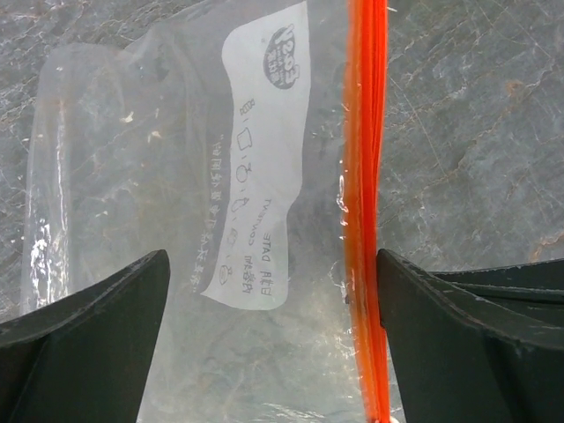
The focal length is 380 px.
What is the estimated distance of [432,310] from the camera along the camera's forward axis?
9.6cm

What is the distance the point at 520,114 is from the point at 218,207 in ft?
0.988

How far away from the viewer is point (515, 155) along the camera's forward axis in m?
0.364

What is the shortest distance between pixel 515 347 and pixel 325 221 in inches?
10.29

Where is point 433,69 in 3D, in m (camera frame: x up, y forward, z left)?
(0.131, 0.352, -0.139)

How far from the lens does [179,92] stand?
305 millimetres

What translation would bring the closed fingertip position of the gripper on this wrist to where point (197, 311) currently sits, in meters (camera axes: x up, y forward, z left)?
(-0.060, 0.150, 0.062)

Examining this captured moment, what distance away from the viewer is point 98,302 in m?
0.093

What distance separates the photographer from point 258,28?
12.61 inches

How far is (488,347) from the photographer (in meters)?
0.070

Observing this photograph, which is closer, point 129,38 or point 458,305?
point 458,305

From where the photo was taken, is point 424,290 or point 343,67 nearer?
point 424,290

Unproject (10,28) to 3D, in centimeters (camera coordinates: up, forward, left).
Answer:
(13.8, 28.3, 20.6)

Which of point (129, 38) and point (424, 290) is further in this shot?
point (129, 38)

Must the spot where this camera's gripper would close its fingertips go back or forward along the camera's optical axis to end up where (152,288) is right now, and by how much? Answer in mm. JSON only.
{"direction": "back", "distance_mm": 20}

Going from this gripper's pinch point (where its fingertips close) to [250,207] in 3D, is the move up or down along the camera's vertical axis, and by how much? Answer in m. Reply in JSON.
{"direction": "up", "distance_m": 0.022}

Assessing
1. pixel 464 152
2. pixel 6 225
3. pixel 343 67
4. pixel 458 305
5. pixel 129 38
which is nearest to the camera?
pixel 458 305

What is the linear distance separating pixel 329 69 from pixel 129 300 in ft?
0.917

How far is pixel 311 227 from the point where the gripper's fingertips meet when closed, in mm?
174

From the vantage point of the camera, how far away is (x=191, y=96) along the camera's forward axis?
1.007 feet

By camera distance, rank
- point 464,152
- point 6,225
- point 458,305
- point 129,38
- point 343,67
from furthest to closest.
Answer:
point 464,152, point 343,67, point 129,38, point 6,225, point 458,305

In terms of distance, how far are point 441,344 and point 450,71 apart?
13.05 inches

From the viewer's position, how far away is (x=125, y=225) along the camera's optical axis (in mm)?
292

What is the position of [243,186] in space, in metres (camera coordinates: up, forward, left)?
(0.020, 0.310, 0.031)

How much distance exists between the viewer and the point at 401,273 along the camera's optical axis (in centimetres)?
12.1

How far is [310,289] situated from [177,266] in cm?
11.0

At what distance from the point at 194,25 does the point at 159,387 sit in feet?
0.949
